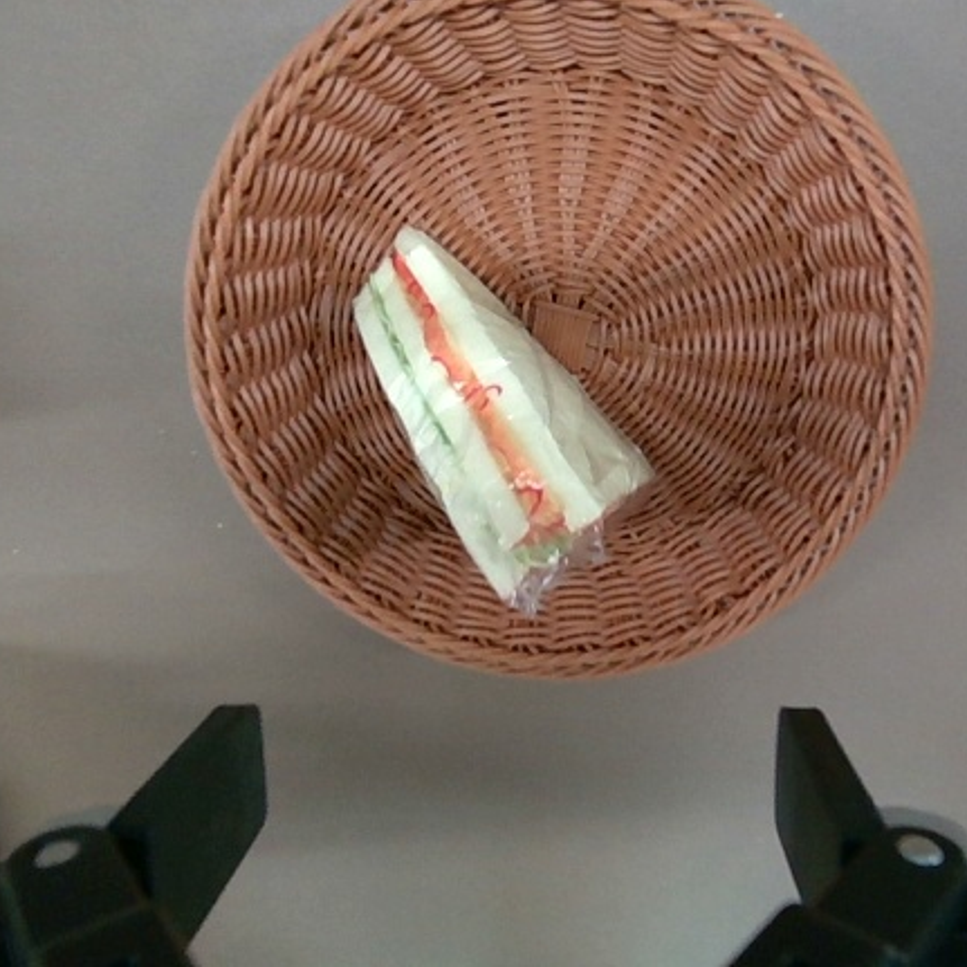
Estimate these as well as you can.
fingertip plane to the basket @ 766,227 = 22.1 cm.
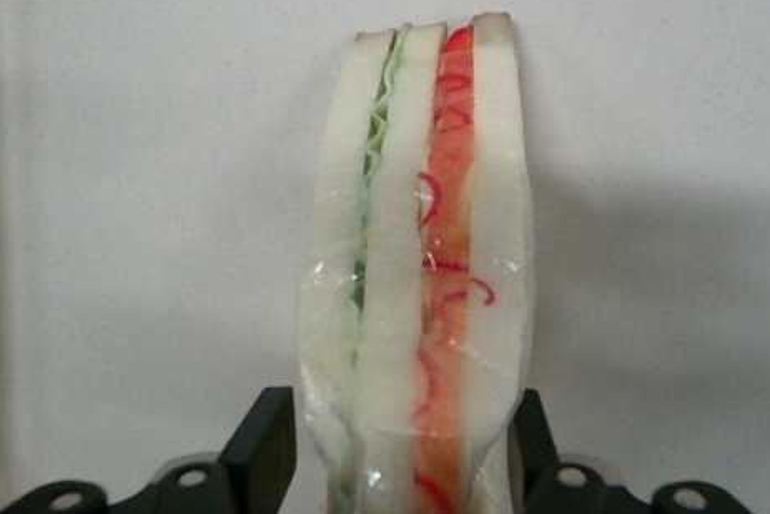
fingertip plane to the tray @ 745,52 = 3.3 cm.
